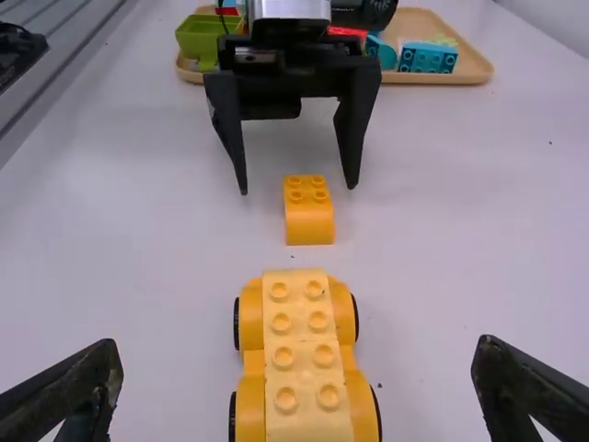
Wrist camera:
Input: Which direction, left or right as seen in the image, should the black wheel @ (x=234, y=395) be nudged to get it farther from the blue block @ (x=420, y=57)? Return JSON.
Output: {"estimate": "left"}
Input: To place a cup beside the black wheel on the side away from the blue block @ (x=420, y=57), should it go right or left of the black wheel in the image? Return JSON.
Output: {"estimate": "left"}
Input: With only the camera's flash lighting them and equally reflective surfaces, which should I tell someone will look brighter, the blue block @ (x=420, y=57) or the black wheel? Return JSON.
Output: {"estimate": "the black wheel"}
